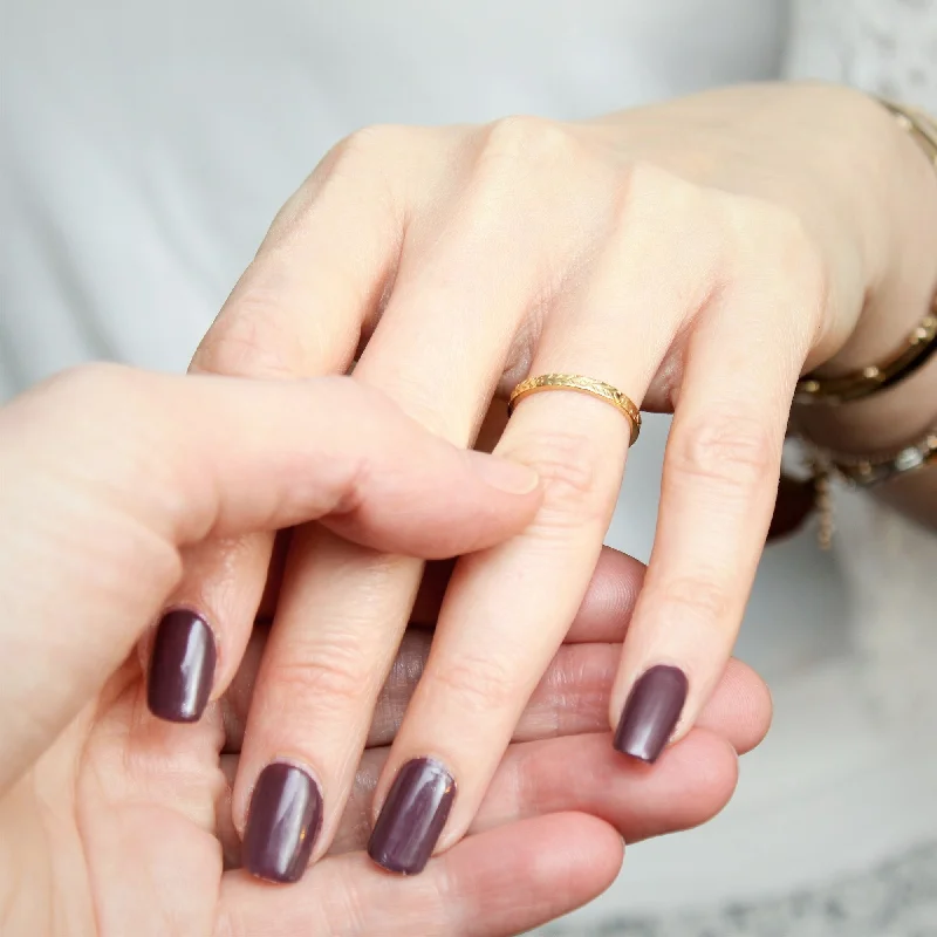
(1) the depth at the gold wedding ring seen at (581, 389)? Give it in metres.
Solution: 0.239 m
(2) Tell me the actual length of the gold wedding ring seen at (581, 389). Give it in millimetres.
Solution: 19 mm
